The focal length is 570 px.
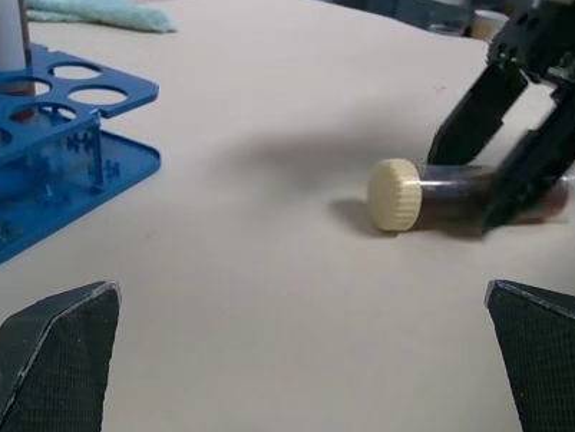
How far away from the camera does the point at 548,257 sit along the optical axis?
0.270m

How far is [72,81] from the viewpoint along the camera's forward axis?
0.280 metres

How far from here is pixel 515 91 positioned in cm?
30.8

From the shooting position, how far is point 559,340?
0.268 feet

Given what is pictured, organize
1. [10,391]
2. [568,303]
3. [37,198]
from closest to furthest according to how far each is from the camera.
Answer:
[10,391] → [568,303] → [37,198]

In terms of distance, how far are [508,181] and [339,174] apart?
0.294 ft

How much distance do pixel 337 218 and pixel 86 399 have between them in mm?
208

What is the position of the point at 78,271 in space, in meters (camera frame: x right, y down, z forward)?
(-0.084, 0.022, 0.223)

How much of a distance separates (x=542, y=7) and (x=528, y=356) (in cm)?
21.9

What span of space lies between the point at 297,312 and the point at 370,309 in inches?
1.15

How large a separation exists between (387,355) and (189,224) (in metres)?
0.111

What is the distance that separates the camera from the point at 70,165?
0.895 feet

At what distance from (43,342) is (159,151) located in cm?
24.5

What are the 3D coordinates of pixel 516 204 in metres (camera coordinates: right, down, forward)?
(0.107, -0.005, 0.273)

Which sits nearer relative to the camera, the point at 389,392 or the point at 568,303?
the point at 568,303

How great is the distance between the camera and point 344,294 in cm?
22.7

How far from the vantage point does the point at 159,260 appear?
235 mm

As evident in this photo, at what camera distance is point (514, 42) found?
0.278 metres

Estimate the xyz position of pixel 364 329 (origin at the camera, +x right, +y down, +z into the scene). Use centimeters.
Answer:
(2.9, 4.2, 21.1)

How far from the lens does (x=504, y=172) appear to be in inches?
10.79

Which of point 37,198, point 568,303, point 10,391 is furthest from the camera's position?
point 37,198

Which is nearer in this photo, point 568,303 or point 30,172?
point 568,303

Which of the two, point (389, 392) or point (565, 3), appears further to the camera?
point (565, 3)
